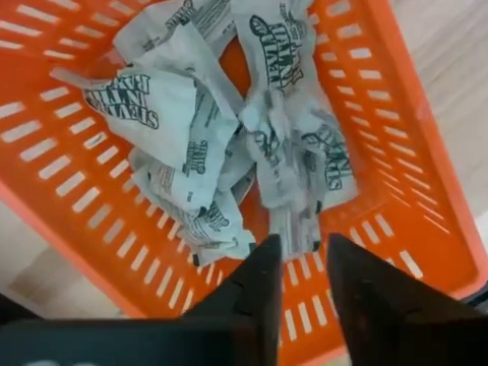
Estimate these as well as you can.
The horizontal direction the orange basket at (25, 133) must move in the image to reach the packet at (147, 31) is right.
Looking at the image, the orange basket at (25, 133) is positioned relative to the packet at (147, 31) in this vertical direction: down.
